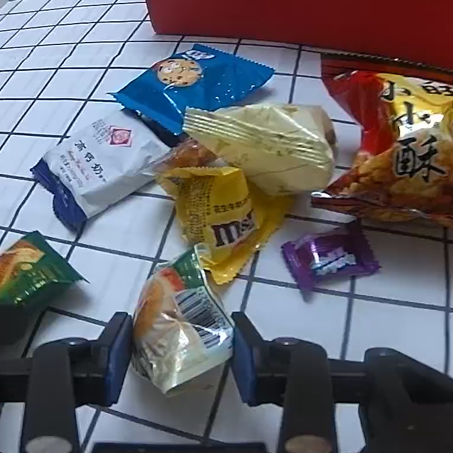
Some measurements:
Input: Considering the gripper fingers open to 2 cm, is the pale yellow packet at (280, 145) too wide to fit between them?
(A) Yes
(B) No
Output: A
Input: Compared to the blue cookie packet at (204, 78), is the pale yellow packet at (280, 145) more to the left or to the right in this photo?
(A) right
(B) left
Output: A
